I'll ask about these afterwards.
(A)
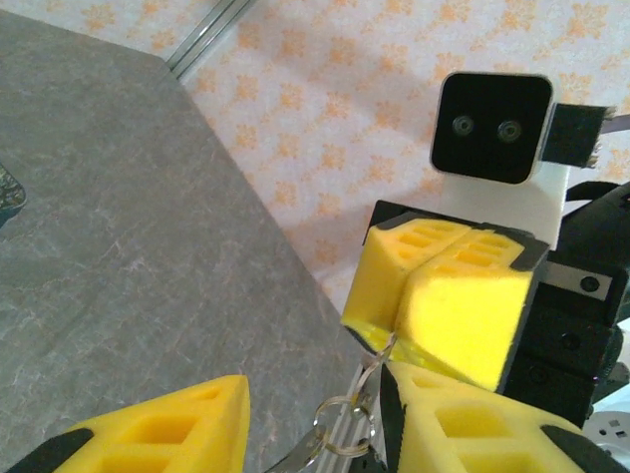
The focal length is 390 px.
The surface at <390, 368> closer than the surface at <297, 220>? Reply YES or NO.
YES.
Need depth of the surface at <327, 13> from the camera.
69.4cm.
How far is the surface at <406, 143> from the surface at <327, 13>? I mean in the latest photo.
27.0cm.
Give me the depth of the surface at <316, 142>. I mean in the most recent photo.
75.2cm.
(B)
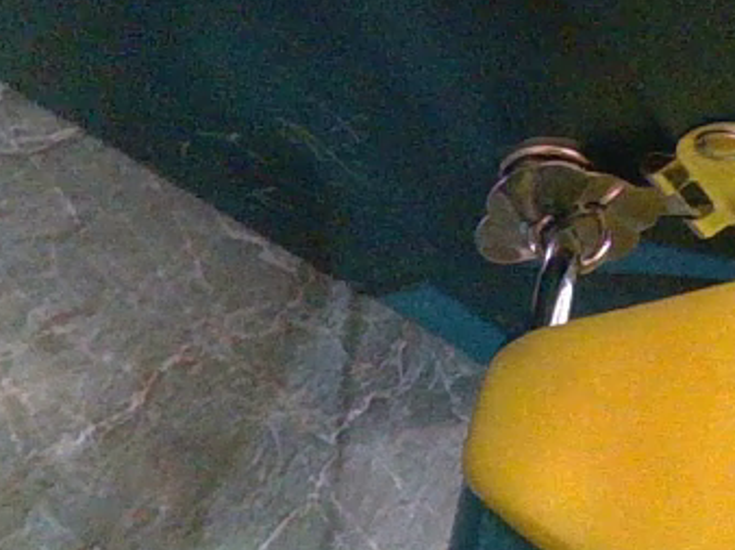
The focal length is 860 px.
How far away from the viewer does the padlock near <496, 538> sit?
8.4cm.
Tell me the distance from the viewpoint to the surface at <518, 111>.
8.5cm.
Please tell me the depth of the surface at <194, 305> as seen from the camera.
11.1cm.
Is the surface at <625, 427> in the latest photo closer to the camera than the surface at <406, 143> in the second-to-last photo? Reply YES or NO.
YES.
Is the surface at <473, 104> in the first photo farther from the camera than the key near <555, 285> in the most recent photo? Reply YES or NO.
YES.
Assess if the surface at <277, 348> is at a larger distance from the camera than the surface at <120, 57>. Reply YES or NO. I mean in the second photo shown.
YES.
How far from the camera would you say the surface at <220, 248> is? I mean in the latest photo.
11.6cm.
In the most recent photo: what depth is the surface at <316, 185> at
10.6cm.
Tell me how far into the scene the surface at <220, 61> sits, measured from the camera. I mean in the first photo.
78.1cm.
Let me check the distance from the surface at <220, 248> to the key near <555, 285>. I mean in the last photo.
4.5cm.
